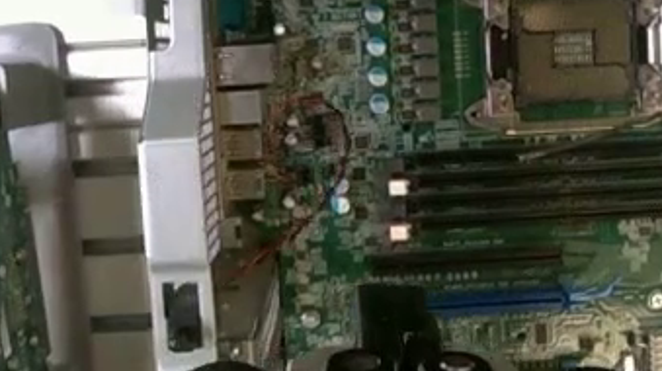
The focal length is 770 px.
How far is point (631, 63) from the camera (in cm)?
35.2
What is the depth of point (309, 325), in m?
0.364
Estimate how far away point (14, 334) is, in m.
0.330
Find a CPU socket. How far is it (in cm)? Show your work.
Pixel: (571, 43)
Opposite edges: (486, 52), (657, 44)
Span in pixels = sqrt((657 - 486)**2 + (52 - 44)**2) = 171 px
Real span ~ 7.8 cm
Distance = focal length * real span / span in pixels = 770 * 7.8 / 171 = 35.1 cm
